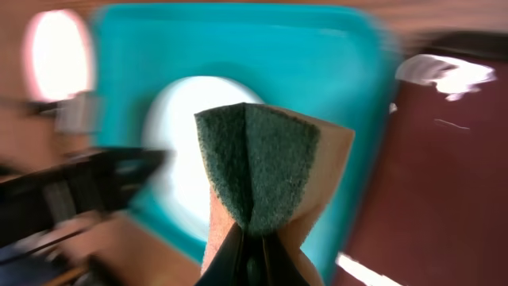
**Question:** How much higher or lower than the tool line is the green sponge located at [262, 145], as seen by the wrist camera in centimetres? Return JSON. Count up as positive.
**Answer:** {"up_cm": 3.5}

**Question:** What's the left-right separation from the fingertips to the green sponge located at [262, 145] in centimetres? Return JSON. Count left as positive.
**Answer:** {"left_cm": -0.4}

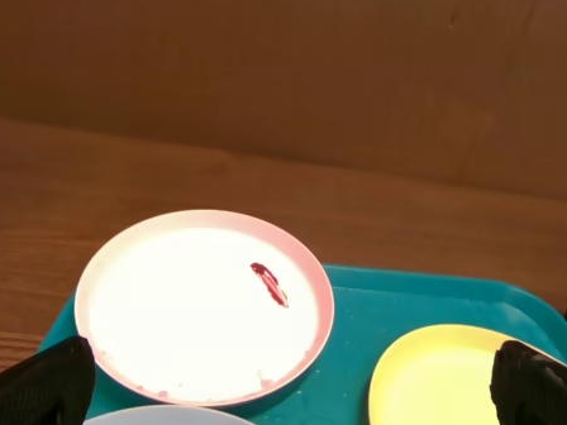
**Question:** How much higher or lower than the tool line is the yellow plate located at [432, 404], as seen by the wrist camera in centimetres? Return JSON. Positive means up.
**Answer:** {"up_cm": -16.8}

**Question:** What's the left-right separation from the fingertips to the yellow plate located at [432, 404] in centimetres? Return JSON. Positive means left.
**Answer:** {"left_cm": -9.5}

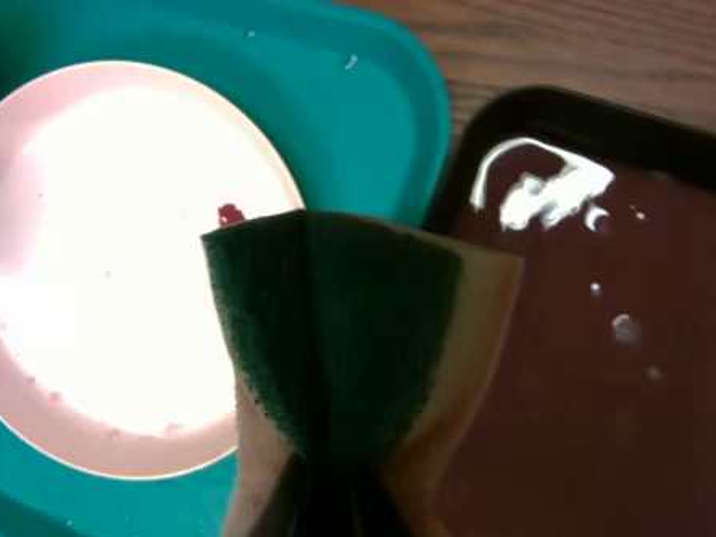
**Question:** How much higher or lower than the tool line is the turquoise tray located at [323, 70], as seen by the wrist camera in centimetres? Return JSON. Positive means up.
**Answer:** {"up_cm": 6.3}

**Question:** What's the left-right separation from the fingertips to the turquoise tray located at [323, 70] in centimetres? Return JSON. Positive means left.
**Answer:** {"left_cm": 0.3}

